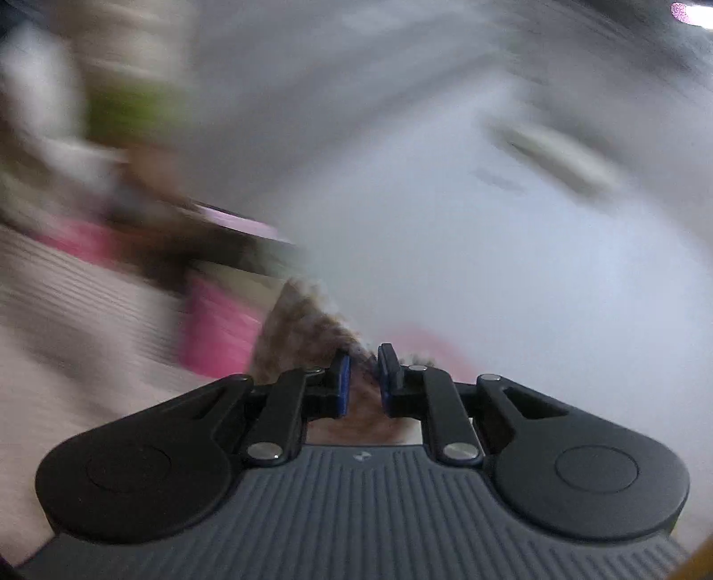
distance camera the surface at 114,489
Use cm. about 3.9 cm
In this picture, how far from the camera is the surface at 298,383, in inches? about 3.5 in
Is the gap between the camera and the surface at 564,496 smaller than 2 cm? nope
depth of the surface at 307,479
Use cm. about 5.0 cm
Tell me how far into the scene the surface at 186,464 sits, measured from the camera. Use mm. about 48 mm
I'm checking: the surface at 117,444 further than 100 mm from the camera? nope
